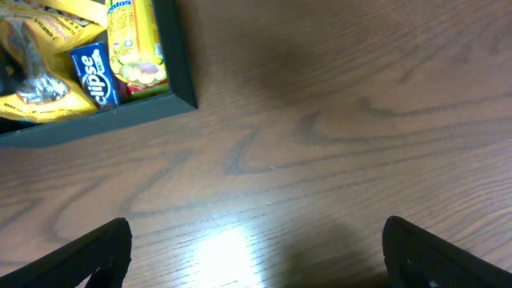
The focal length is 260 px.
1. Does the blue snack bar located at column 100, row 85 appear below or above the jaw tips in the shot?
The blue snack bar located at column 100, row 85 appears above the jaw tips in the shot.
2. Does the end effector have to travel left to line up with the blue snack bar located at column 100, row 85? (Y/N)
Y
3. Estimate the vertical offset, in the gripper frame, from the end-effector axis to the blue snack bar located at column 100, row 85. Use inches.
Estimate: 0.6 inches up.
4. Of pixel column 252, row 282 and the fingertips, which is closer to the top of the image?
The fingertips are closer to the top edge than pixel column 252, row 282.
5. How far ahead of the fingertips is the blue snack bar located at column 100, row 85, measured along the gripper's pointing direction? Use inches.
Roughly 7.6 inches.
